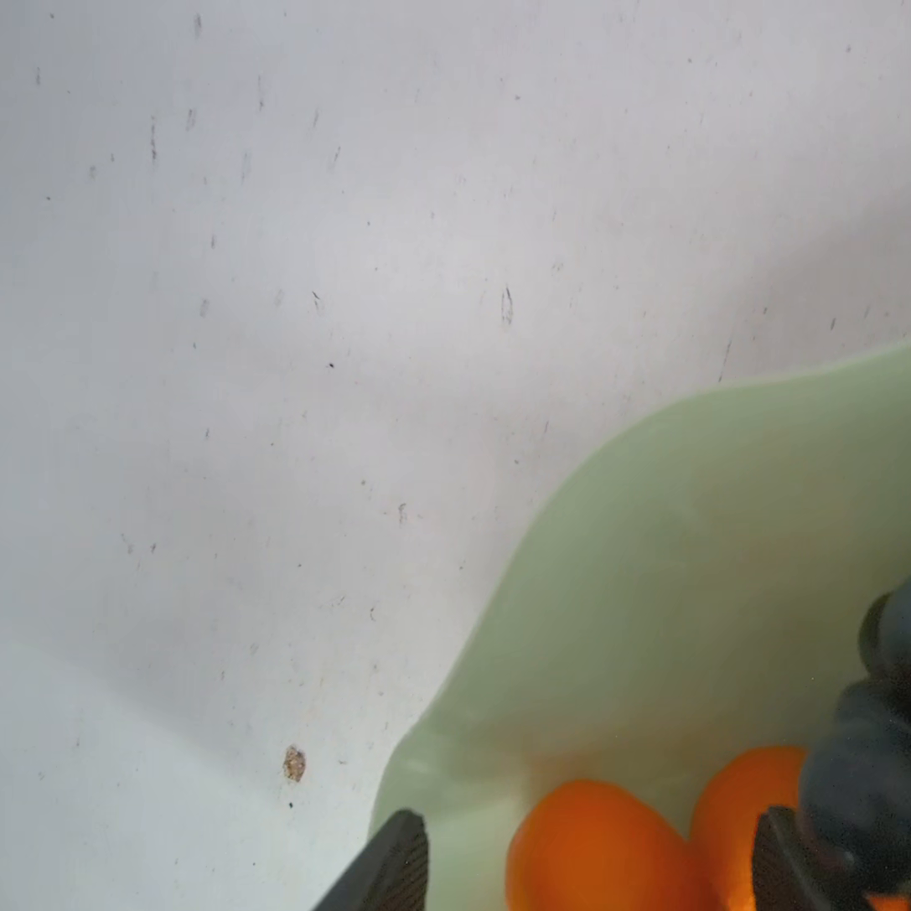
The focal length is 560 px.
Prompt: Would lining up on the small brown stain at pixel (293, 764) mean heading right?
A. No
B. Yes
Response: A

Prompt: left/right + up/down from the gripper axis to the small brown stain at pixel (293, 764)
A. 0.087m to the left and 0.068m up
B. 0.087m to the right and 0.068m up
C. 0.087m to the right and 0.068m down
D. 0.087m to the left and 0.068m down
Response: D

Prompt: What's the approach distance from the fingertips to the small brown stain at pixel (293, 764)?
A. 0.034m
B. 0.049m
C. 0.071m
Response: C

